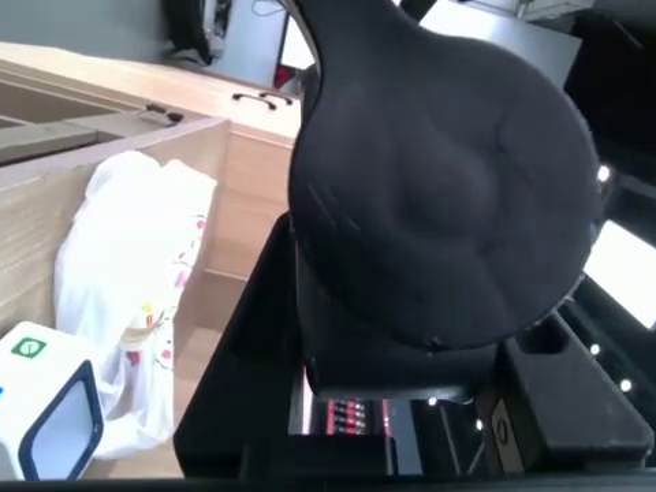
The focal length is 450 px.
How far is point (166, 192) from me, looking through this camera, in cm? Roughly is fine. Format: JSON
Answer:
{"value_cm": 42}
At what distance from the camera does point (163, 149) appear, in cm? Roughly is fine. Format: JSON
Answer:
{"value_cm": 55}
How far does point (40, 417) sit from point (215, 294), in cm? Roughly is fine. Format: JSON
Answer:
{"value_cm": 68}
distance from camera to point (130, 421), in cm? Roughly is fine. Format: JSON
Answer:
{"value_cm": 54}
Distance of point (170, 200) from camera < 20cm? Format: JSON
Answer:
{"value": false}
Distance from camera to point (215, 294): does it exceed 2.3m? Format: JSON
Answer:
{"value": false}
